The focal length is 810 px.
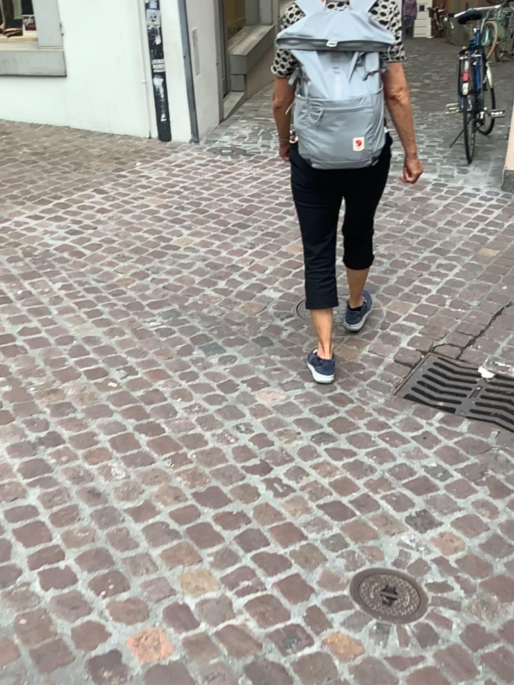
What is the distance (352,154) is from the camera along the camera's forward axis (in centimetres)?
268

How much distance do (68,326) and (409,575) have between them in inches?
72.2

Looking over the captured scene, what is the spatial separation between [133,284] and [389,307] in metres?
1.18

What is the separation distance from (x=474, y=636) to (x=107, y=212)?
130 inches

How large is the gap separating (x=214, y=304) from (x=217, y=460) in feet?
3.94

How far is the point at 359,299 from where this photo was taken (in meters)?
3.51

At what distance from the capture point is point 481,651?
1949mm

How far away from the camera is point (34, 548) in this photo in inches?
85.1

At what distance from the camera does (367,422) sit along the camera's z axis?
2.86 metres

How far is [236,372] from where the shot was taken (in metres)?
3.11

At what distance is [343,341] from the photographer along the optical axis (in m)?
3.40

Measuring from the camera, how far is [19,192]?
4847 mm

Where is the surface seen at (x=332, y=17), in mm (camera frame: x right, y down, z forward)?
(242, -1039, 2630)

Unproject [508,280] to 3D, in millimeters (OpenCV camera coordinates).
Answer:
(1201, -294, 3895)

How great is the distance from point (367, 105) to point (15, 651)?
6.23ft

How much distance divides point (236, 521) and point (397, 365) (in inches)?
46.2

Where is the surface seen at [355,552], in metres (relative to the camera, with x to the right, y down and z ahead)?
(0.27, 0.58, 2.25)

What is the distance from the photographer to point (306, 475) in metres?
2.55
